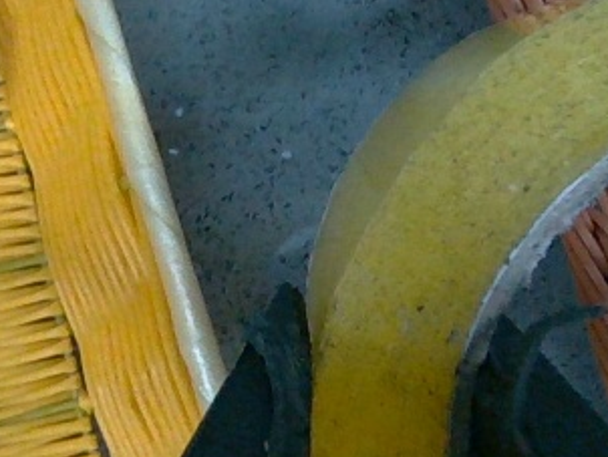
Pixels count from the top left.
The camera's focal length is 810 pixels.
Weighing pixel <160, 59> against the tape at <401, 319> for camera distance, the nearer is the tape at <401, 319>.
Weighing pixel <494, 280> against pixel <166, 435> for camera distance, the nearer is pixel <494, 280>.
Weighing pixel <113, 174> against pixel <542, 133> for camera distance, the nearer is pixel <542, 133>.
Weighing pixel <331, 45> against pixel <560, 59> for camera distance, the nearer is pixel <560, 59>.
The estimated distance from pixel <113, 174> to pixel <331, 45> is 4.2 inches.
